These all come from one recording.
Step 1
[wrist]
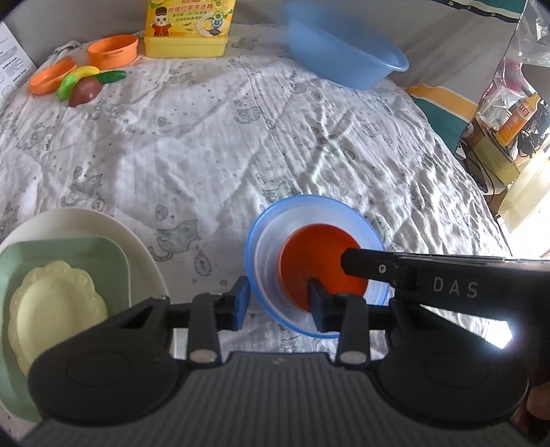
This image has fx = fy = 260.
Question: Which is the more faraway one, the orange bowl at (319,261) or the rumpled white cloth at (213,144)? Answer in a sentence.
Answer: The rumpled white cloth lies farther out.

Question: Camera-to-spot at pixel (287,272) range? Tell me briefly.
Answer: Around 15.3 centimetres.

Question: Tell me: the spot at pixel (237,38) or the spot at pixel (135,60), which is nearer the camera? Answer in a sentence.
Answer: The spot at pixel (135,60) is closer.

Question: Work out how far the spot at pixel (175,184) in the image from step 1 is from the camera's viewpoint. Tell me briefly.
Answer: 21.5 centimetres, roughly.

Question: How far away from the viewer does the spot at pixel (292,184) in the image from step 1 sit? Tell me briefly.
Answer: About 25.0 centimetres.

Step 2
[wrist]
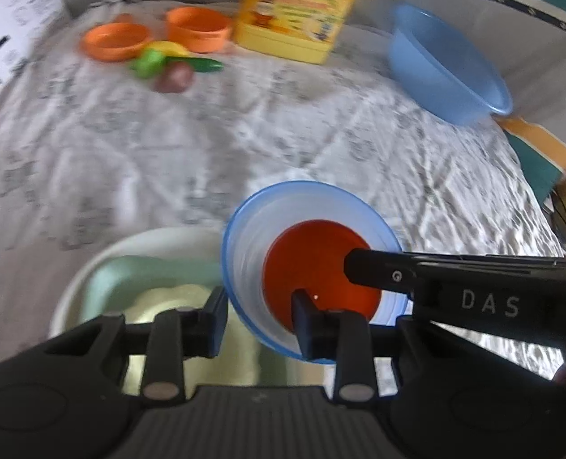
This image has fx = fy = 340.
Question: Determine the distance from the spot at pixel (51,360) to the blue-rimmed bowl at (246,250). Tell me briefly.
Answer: approx 10.6 centimetres

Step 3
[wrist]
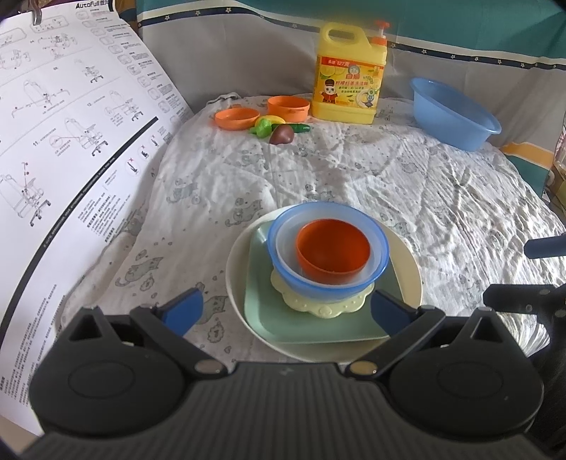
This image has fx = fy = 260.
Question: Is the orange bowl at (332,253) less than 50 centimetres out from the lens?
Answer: Yes.

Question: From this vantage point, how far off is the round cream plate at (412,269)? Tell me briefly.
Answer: Around 24.0 centimetres.

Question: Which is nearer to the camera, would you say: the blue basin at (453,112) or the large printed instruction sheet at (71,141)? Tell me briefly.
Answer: Closer: the large printed instruction sheet

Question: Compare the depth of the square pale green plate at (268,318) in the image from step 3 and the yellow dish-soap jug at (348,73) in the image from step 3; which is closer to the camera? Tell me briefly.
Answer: The square pale green plate.

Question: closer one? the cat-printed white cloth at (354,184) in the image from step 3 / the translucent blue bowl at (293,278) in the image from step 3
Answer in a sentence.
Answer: The translucent blue bowl is the nearer one.

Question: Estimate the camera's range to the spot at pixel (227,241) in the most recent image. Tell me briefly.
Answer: Approximately 28.5 centimetres.

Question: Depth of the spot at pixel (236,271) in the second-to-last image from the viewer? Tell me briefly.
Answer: Roughly 15.3 centimetres.

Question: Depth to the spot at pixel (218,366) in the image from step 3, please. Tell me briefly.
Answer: Close to 6.1 centimetres.

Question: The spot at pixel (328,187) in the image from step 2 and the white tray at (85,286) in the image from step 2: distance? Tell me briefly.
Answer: Around 17.3 centimetres, point to point.

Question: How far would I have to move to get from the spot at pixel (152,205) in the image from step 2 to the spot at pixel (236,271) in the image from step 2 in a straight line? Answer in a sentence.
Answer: The distance is about 14.8 centimetres.

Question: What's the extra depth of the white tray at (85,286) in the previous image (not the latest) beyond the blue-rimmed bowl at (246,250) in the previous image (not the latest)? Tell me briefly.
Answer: by 4.0 centimetres

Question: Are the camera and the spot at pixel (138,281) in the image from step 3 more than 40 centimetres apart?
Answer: No.

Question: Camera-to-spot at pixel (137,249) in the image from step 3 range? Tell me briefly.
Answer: Roughly 27.5 centimetres.

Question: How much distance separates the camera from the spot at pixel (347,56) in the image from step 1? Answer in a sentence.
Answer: Its depth is about 34.9 centimetres.

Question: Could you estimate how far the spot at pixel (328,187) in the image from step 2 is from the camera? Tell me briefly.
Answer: Roughly 18.2 centimetres.

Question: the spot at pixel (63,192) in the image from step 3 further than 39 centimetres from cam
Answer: No.

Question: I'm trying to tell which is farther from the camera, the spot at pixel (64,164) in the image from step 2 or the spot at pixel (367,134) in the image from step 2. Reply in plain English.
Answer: Probably the spot at pixel (367,134) in the image from step 2.

